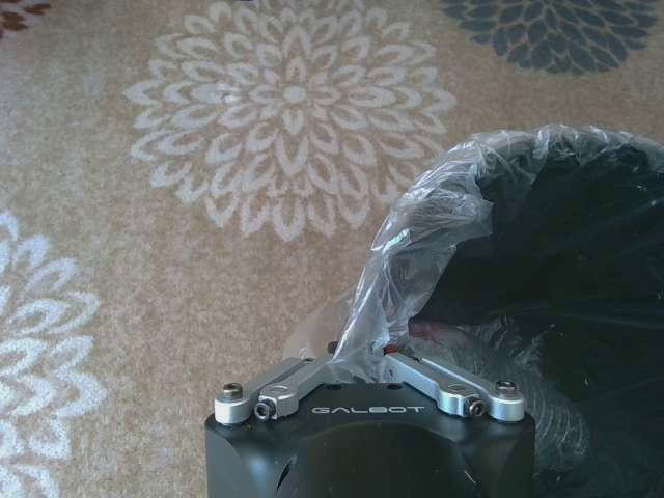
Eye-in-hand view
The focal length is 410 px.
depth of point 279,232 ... 50 centimeters
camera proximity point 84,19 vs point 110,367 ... Point 110,367
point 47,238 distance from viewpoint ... 48 centimeters
